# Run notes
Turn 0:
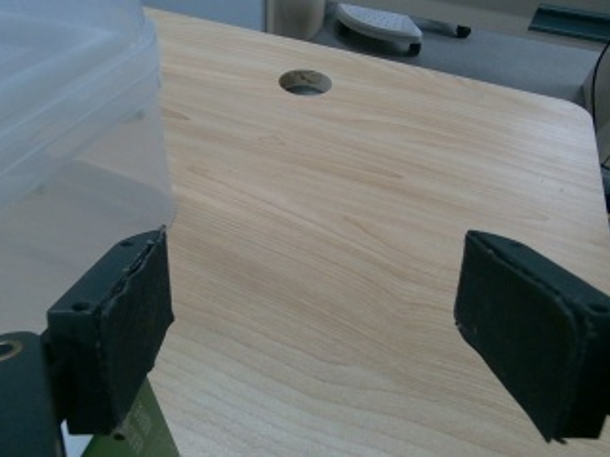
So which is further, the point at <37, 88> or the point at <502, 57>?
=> The point at <502, 57>
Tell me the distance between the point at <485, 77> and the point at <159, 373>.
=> 182.4 cm
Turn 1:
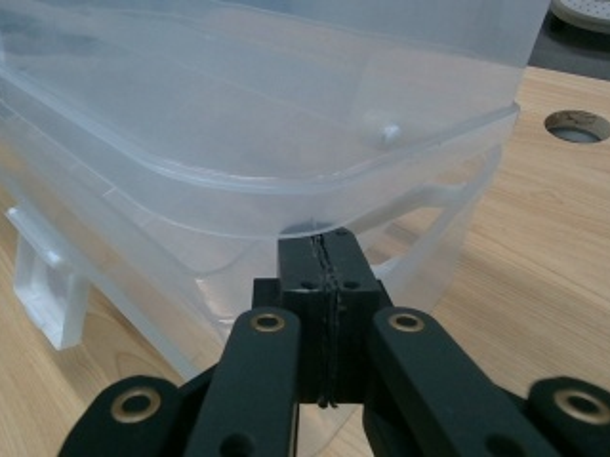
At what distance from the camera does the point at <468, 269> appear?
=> 28.0 cm
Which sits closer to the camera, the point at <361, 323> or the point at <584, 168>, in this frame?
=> The point at <361, 323>
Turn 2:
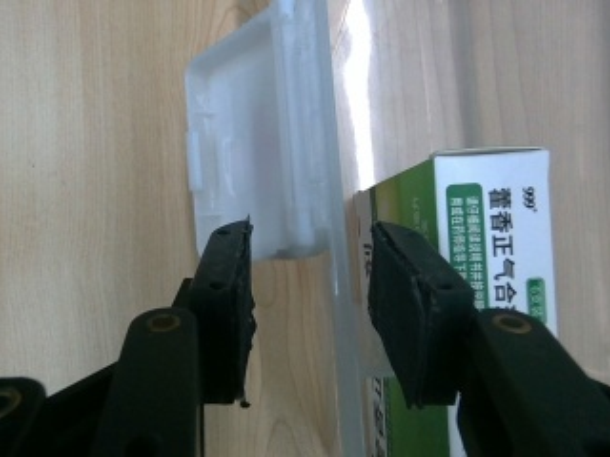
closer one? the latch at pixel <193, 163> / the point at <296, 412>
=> The latch at pixel <193, 163>
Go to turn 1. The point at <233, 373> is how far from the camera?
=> 5.8 cm
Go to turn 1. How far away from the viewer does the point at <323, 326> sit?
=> 8.2 cm
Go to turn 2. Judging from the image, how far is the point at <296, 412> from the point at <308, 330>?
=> 3.9 cm
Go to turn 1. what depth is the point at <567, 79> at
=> 42.0 cm
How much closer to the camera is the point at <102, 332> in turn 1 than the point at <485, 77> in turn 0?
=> 142.1 cm
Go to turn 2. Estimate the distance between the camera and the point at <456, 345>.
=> 7.3 cm
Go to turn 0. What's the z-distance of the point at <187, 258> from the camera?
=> 23.7 cm
